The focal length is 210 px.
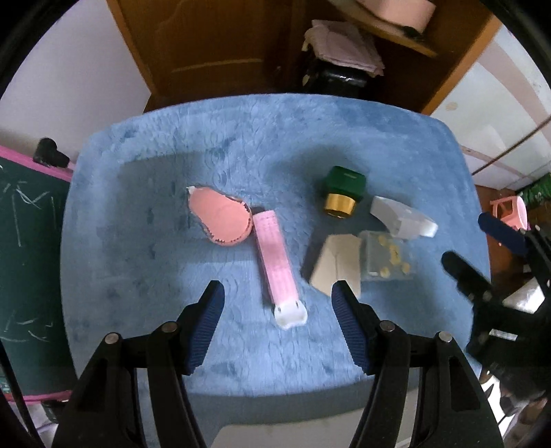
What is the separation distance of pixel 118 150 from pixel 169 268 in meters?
0.19

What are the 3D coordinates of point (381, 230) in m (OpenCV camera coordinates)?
(0.114, 0.000, 0.209)

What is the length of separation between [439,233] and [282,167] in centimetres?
21.3

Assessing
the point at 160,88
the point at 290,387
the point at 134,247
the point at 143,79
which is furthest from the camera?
the point at 160,88

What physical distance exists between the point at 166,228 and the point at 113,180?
0.12 metres

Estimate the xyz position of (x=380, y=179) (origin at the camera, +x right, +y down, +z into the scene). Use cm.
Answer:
(12.1, -6.0, 22.2)

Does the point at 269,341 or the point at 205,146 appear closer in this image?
the point at 269,341

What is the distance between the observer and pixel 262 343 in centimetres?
18.2

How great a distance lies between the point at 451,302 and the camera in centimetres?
19.3

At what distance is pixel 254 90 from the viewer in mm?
1030

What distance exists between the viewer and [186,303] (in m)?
0.19

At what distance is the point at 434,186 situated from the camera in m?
0.22

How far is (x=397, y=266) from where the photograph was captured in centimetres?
17.5

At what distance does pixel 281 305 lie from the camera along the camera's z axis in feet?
0.55

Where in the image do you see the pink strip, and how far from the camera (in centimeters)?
(275, 262), 17.9 centimeters

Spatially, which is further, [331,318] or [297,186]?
[297,186]

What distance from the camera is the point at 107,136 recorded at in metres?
0.22

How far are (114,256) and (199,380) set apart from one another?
168 millimetres

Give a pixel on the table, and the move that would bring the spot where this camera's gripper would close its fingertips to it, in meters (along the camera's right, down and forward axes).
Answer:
(144, 241), offset (-0.142, -0.023, 0.066)
